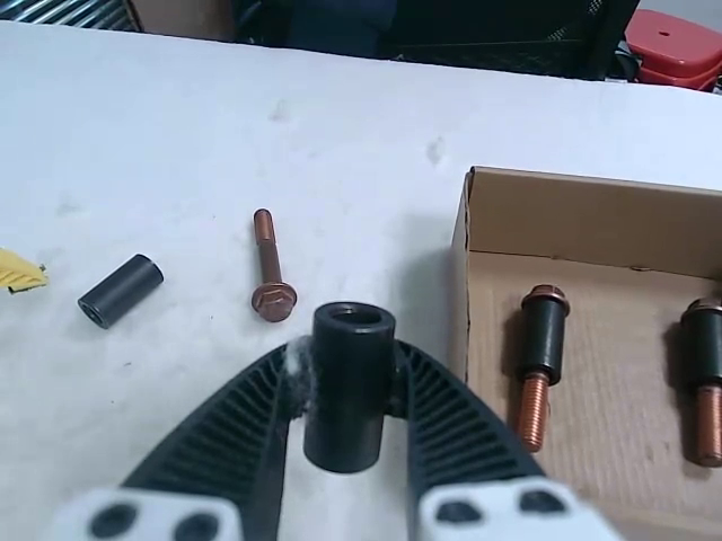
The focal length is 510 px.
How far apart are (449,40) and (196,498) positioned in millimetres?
590

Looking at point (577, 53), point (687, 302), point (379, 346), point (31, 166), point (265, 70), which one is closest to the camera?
point (379, 346)

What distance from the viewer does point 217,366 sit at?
224 mm

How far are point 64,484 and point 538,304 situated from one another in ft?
0.652

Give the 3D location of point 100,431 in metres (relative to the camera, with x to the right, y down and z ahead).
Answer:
(-0.107, 0.063, 0.203)

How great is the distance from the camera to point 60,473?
0.191m

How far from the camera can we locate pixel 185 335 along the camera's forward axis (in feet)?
0.771

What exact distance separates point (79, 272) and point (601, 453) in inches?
9.98

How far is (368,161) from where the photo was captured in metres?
0.332

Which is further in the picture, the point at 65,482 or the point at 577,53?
the point at 577,53

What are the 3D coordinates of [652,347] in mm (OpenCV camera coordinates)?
(124, 34, 225)

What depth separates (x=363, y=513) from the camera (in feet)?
0.606

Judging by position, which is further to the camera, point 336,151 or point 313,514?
point 336,151

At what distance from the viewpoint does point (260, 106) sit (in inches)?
14.80

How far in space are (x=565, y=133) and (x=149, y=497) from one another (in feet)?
1.169

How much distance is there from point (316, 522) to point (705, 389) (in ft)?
0.525

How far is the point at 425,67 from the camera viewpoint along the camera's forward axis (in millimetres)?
426

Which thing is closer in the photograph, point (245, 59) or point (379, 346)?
point (379, 346)

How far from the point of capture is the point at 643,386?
21.3cm

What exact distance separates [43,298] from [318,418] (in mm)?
192

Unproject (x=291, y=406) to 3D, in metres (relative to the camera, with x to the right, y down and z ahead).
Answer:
(-0.018, 0.031, 0.116)

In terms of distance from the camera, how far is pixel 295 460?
19.7cm

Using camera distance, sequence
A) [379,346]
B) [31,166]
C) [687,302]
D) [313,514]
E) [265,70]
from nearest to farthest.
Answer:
[379,346]
[313,514]
[687,302]
[31,166]
[265,70]
